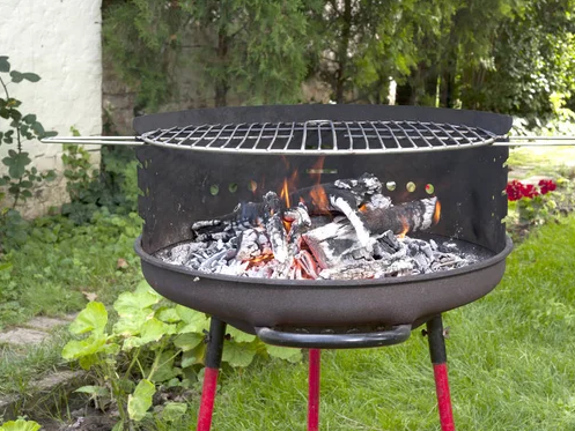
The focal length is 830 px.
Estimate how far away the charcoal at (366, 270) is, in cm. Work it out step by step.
Endpoints: (319, 274), (414, 270)
Physical size ≈ 22.2 cm
Size in pixels = √((414 - 319)² + (274 - 270)²) = 95 px
Depth = focal length × physical size / size in pixels = 830 × 22.2 / 95 = 194.0 cm
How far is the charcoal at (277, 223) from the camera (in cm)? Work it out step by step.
Endpoints: (269, 191), (280, 263)
Physical size ≈ 18.5 cm
Size in pixels = √((280 - 269)² + (263 - 191)²) = 73 px
Depth = focal length × physical size / size in pixels = 830 × 18.5 / 73 = 210.3 cm
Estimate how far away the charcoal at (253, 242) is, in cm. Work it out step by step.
Endpoints: (235, 256), (269, 245)
Physical size ≈ 8.8 cm
Size in pixels = √((269 - 235)² + (256 - 245)²) = 36 px
Depth = focal length × physical size / size in pixels = 830 × 8.8 / 36 = 202.9 cm
